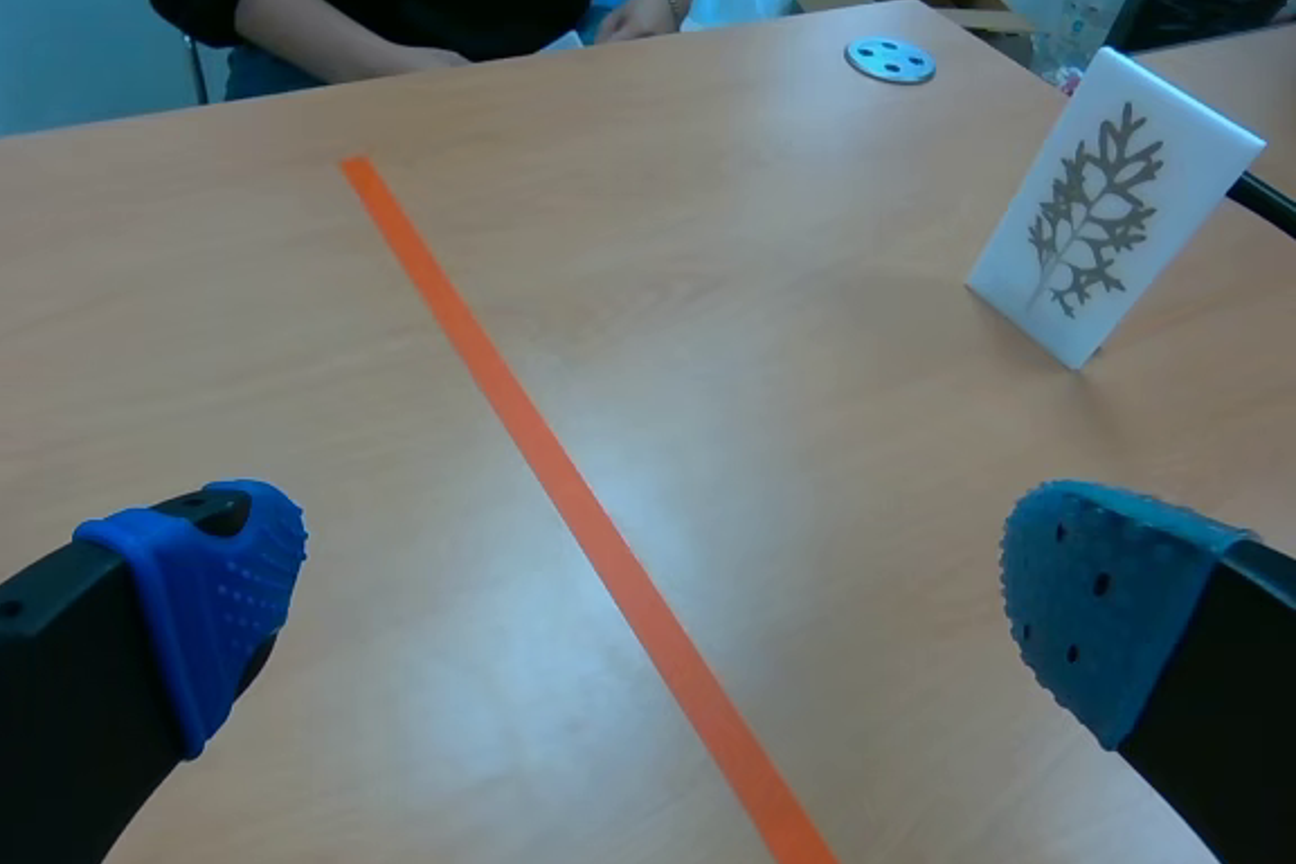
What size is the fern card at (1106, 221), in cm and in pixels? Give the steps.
Physical size ≈ 14.7 cm
Endpoints: (1035, 338), (1185, 92)
Size in pixels = √((1185 - 1035)² + (338 - 92)²) = 288 px
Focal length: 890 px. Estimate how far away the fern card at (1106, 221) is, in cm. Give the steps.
Depth = focal length × physical size / size in pixels = 890 × 14.7 / 288 = 45.4 cm
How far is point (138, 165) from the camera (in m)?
0.55
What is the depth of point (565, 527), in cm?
40.7
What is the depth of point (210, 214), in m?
0.53
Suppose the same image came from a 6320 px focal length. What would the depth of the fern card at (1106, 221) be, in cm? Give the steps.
Depth = focal length × physical size / size in pixels = 6320 × 14.7 / 288 = 322.6 cm
